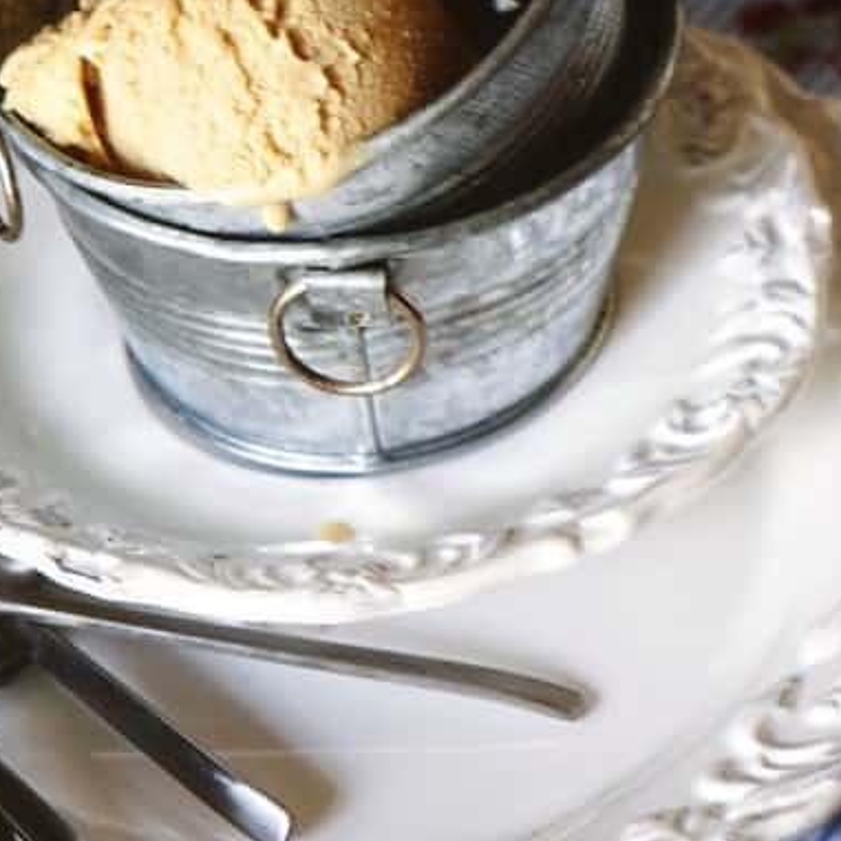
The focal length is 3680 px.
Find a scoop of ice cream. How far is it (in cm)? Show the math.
Location: (235, 43)
Opposite edges: (1, 69), (449, 20)
Span in pixels = sqrt((449 - 1)^2 + (69 - 20)^2) = 451 px
Physical span ≈ 8.4 cm
Depth = focal length * physical span / span in pixels = 3680 * 8.4 / 451 = 68.5 cm
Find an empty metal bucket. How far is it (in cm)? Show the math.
Location: (389, 290)
Opposite edges: (148, 400), (634, 182)
Span in pixels = sqrt((634 - 148)^2 + (400 - 182)^2) = 533 px
Physical span ≈ 10.3 cm
Depth = focal length * physical span / span in pixels = 3680 * 10.3 / 533 = 71.1 cm
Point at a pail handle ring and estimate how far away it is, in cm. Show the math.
Location: (356, 316)
Opposite edges: (268, 312), (422, 341)
Span in pixels = sqrt((422 - 268)^2 + (341 - 312)^2) = 157 px
Physical span ≈ 3.0 cm
Depth = focal length * physical span / span in pixels = 3680 * 3.0 / 157 = 70.3 cm
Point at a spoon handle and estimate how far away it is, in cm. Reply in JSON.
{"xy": [292, 650], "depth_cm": 70.5}
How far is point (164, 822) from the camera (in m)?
0.692
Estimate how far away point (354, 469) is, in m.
0.734
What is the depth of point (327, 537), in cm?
71.4
